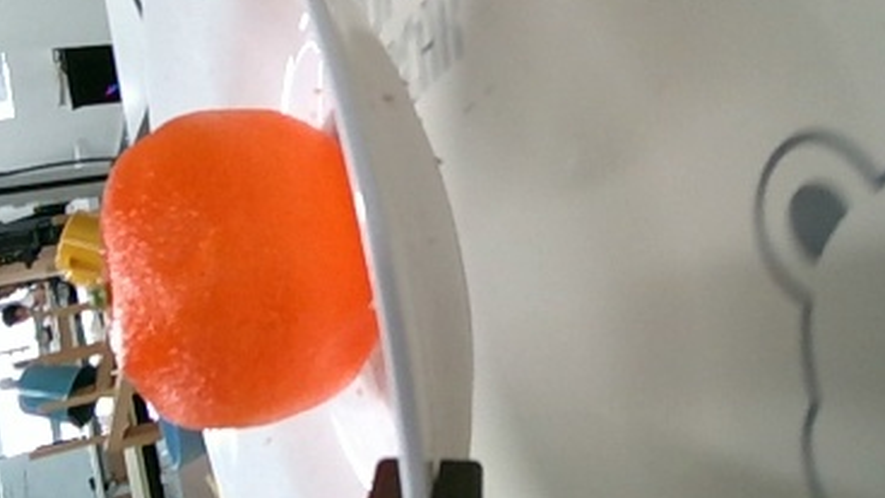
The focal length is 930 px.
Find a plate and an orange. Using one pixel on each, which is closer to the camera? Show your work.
Plate: pixel (246, 30), depth ≈ 23.1 cm
Orange: pixel (241, 297), depth ≈ 17.5 cm
Depths: 17.5 < 23.1
Answer: orange
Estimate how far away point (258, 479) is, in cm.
26.7
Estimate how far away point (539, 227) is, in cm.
25.6
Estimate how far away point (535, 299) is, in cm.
26.3
